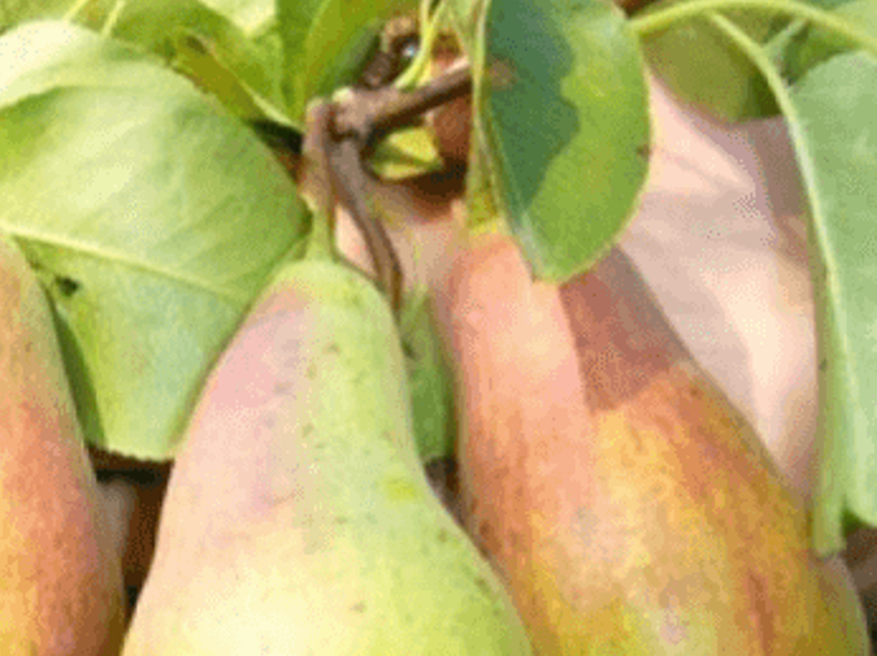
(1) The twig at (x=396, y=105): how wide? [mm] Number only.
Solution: 7
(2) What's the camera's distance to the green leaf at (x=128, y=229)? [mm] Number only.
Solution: 641
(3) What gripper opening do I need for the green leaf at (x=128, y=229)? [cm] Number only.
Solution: 4.3
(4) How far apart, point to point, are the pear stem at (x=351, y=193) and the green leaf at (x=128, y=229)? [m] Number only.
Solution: 0.037
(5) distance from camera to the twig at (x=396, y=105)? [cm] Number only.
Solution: 65.5
